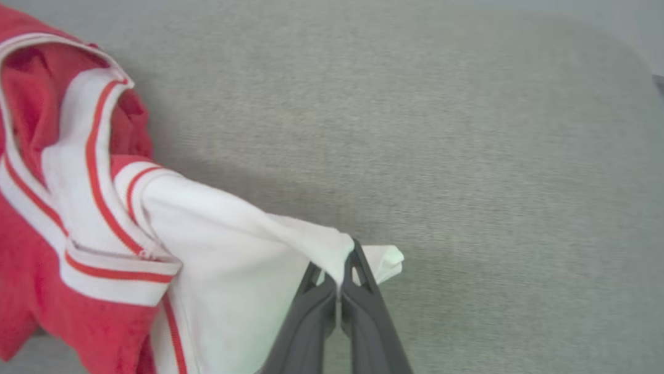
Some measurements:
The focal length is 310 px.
Euclidean the spot at x=256, y=149–the spot at x=46, y=189 (metres):
0.110
depth at the spot at x=14, y=358 (metres):
0.161
the spot at x=256, y=149 depth from viewpoint (metres):
0.207
depth of the spot at x=646, y=32 (metres):
0.504
Euclidean distance the spot at x=646, y=32 to the spot at x=252, y=44 (metres):
0.681
